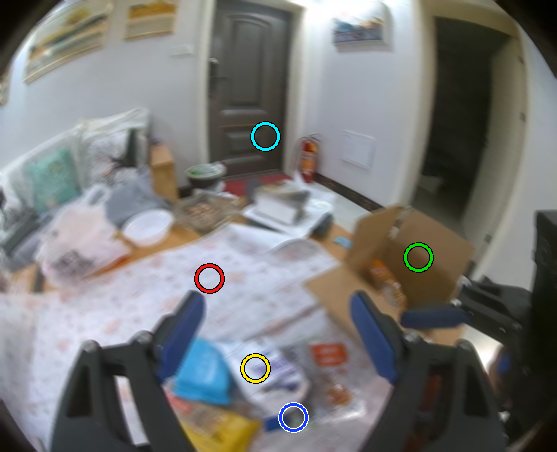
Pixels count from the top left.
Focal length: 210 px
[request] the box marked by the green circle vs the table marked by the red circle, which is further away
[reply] Out of the box marked by the green circle and the table marked by the red circle, the one further from the camera is the table.
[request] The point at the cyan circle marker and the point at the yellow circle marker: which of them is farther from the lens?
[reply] Seen from the camera, of the point at the cyan circle marker and the point at the yellow circle marker the further one is the point at the cyan circle marker.
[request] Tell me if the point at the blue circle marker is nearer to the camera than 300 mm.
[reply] Yep
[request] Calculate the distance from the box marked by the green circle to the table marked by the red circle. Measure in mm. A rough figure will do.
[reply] The distance from the box marked by the green circle to the table marked by the red circle is 389 mm.
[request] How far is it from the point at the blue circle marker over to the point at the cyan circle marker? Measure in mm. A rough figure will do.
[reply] The point at the blue circle marker and the point at the cyan circle marker are 2297 mm apart.
